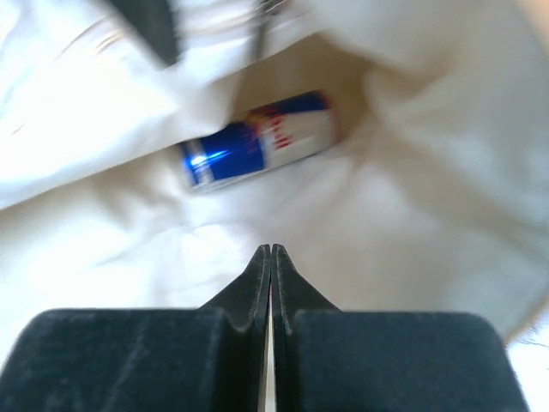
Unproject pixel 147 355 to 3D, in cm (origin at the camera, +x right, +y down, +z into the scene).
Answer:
(-1.2, 1.4, 3.1)

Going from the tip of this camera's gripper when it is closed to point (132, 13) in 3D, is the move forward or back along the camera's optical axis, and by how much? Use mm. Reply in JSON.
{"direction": "back", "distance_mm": 39}

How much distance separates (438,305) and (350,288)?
0.058 m

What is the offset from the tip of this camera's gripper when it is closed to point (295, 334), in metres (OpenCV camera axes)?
(0.004, -0.006, -0.114)

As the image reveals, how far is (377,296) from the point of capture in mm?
226

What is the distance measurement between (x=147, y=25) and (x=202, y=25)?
2.1cm

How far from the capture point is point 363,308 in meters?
0.224

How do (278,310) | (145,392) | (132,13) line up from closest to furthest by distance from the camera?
(145,392), (278,310), (132,13)

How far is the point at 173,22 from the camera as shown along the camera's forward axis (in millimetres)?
109

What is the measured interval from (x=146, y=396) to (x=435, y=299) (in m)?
0.229

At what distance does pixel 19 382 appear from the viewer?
0.030 metres

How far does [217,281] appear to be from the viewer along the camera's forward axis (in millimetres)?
235

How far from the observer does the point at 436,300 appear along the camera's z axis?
22.0 cm

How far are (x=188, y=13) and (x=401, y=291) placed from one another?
200mm

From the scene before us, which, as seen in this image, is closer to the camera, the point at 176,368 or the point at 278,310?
the point at 176,368

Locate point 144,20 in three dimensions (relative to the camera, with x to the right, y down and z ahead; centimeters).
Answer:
(-4.3, -6.3, 11.0)

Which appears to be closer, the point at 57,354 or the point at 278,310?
the point at 57,354

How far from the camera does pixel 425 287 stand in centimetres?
22.3

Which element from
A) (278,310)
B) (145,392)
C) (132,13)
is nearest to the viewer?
(145,392)

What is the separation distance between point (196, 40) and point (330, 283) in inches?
6.68

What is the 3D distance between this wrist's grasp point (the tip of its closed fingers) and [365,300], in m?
0.107

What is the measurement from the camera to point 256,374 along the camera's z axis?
0.058 metres

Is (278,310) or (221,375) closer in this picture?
(221,375)

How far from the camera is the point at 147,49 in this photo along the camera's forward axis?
0.397ft

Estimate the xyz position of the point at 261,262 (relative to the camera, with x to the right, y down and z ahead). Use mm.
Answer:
(-5, 18, 119)

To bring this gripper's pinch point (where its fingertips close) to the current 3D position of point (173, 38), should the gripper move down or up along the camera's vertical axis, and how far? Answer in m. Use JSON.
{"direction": "up", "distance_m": 0.077}
